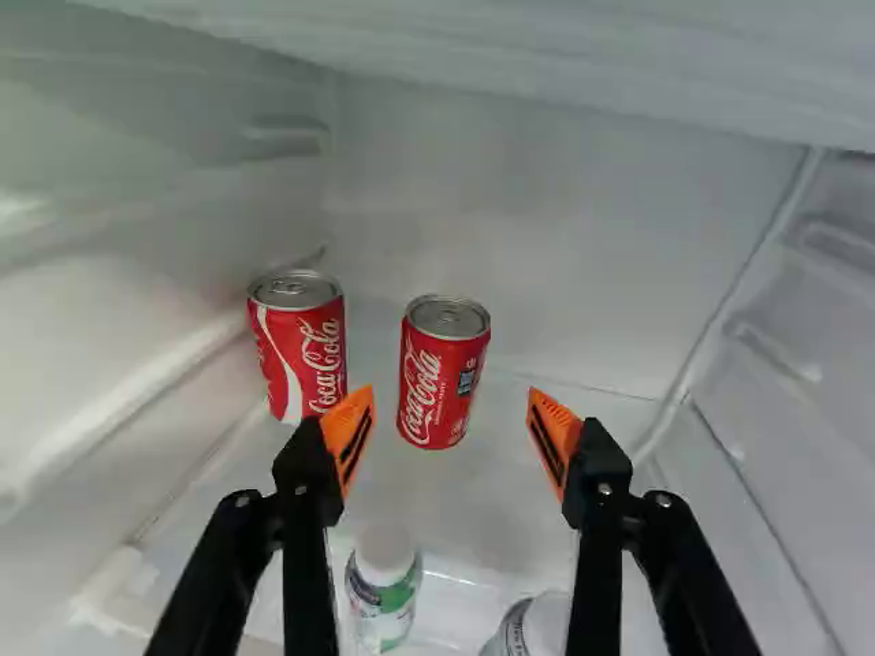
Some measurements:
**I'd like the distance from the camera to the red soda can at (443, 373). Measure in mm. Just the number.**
208

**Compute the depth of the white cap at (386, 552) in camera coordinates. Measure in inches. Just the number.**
8.5

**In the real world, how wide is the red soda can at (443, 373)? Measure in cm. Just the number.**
5.3

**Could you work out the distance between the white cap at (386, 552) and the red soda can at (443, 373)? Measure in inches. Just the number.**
5.0

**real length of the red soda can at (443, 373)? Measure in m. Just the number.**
0.114

